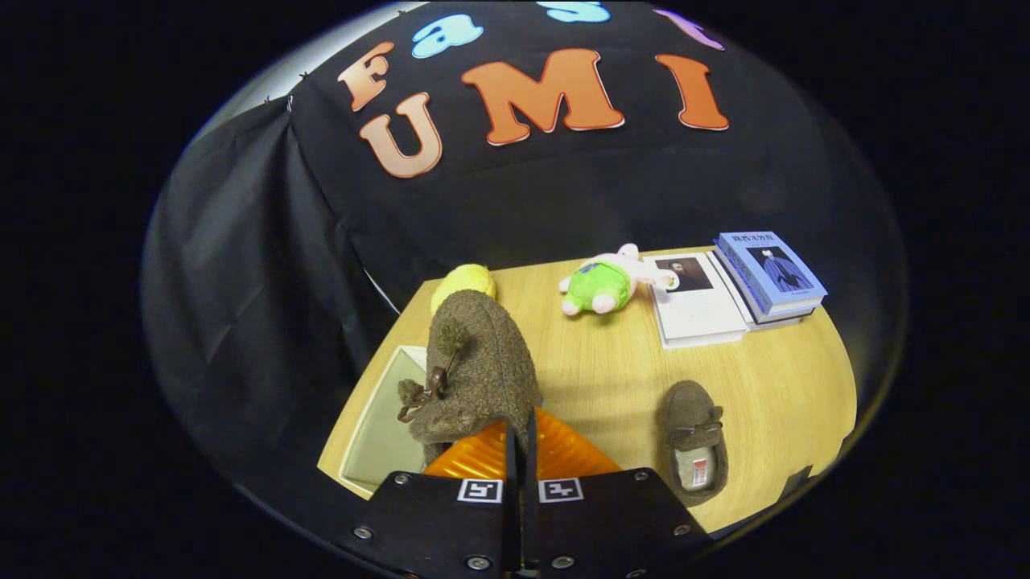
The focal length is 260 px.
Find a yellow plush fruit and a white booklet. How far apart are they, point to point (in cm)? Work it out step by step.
Yellow plush fruit: at (470, 276), depth: about 60.8 cm
White booklet: at (698, 318), depth: about 39.6 cm
Gap across the image: about 44.9 cm
Depth gap = 60.8 - 39.6 = 21.2 cm
Total distance = sqrt(gap across the image^2 + depth gap^2) = sqrt(44.9^2 + 21.2^2) = 49.7 cm
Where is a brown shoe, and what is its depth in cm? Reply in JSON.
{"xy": [692, 427], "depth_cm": 21.9}
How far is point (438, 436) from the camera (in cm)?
10.9
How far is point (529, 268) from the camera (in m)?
0.746
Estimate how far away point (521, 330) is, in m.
0.563
